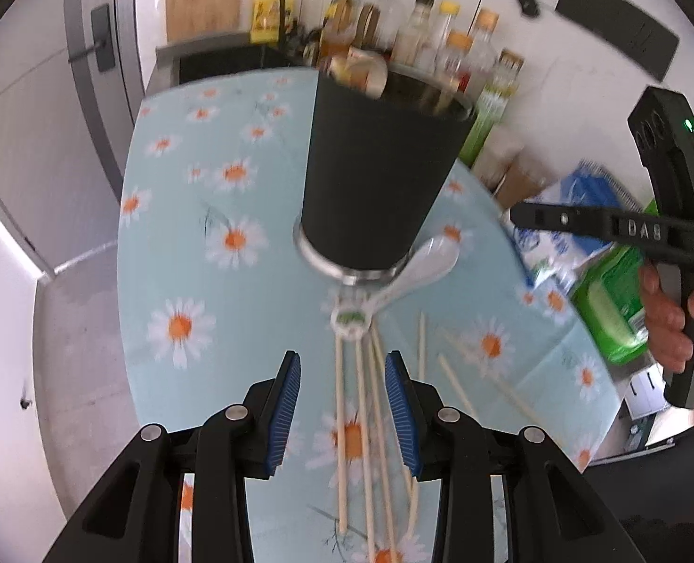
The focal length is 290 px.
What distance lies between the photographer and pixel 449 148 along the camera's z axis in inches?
6.11

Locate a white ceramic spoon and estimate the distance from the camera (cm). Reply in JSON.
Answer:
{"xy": [409, 279], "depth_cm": 26.9}

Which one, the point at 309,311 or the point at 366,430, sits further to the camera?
the point at 309,311

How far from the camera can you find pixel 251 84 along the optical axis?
0.472 meters

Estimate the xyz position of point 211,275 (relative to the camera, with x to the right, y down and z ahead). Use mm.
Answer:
(-120, -6, 237)

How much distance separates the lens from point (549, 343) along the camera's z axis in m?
0.259

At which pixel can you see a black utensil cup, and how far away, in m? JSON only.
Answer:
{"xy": [376, 176], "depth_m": 0.166}

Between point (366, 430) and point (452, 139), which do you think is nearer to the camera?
point (452, 139)

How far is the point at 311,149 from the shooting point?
0.618 ft

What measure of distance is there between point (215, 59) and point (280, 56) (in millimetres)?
253

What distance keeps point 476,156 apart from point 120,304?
0.479 meters

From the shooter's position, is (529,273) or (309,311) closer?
(309,311)

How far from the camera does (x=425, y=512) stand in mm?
160

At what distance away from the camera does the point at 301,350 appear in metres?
0.217

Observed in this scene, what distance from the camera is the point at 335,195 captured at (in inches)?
7.57

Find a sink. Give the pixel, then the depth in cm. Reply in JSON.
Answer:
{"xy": [230, 60], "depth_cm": 72.3}

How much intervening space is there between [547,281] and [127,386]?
1.363 metres

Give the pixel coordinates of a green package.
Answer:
[612,303]

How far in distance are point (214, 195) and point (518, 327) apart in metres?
0.355

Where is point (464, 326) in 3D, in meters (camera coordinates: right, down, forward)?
(0.109, 0.042, 0.253)

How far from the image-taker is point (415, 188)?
0.177 m
